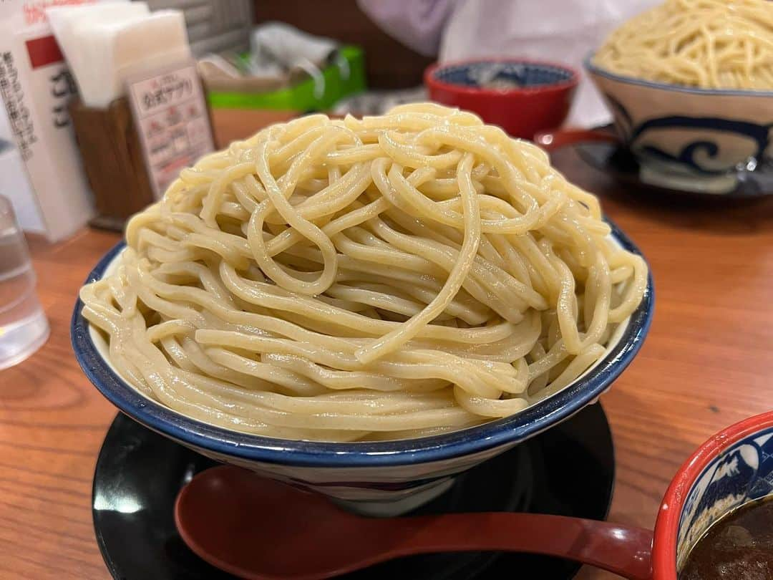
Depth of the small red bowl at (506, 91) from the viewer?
653 mm
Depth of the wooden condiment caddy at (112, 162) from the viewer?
590 mm
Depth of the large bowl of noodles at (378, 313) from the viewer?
377 mm
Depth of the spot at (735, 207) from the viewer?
596 mm
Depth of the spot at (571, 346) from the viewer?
364 mm
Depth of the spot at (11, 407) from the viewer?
451 mm
